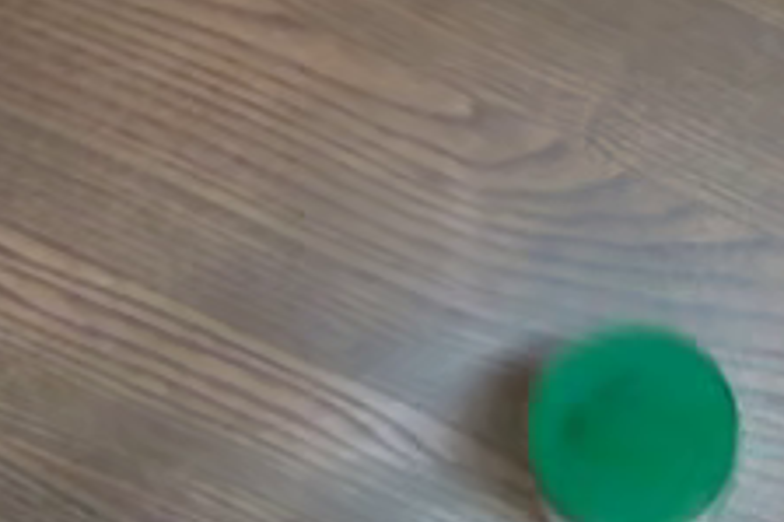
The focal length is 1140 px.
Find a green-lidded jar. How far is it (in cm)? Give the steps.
Location: (635, 408)
Endpoints: (530, 450), (736, 450)
Apparent size = 736 - 530 = 206 px
Actual size ≈ 6.3 cm
Depth = focal length × actual size / apparent size = 1140 × 6.3 / 206 = 34.9 cm
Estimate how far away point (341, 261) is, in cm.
43.5
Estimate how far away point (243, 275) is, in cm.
42.7
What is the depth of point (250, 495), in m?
0.410
